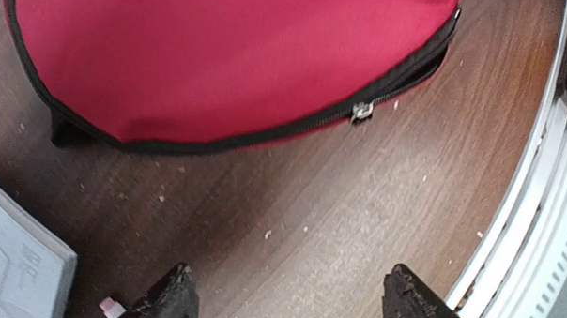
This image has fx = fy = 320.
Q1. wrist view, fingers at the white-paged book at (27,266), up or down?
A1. Down

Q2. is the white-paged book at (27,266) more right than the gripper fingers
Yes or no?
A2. No

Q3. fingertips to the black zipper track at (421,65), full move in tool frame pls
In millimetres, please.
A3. Right 69 millimetres, up 49 millimetres and forward 90 millimetres

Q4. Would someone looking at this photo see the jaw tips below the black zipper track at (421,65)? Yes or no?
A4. Yes

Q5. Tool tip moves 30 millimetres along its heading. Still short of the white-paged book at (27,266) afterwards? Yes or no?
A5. No

